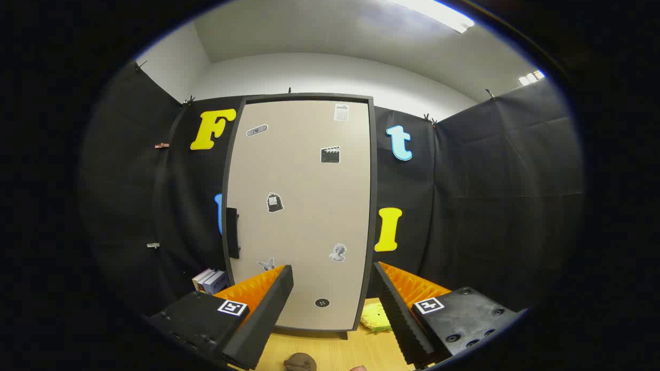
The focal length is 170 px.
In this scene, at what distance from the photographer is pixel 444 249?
81.2 centimetres

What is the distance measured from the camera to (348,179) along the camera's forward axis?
0.393 m

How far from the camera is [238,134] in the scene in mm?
406

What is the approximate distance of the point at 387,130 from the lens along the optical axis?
3.334ft

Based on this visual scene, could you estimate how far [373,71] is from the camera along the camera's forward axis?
1.128 m

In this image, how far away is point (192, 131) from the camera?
2.549 feet

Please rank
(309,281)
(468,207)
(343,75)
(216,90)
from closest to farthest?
(309,281), (468,207), (216,90), (343,75)

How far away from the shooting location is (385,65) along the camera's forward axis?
3.779 ft

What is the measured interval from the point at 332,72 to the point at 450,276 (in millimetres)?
1761

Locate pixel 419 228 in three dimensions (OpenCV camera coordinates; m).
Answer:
(0.581, 0.320, 1.000)

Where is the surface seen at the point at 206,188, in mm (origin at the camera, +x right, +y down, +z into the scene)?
(-664, 11, 772)

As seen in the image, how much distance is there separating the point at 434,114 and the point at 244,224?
1551mm

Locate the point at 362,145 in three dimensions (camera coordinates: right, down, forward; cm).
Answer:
(7.7, -10.8, 40.0)

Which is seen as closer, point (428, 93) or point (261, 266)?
point (261, 266)

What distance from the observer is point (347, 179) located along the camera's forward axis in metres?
0.393

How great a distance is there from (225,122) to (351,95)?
800 millimetres

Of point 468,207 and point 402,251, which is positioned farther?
point 402,251

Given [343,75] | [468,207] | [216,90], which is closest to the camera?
[468,207]

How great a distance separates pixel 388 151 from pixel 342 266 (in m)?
0.856

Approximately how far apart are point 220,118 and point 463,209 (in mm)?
1525

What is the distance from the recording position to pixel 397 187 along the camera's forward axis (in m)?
1.004

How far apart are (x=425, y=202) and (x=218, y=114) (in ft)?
4.774

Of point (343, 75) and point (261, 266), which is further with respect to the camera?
point (343, 75)
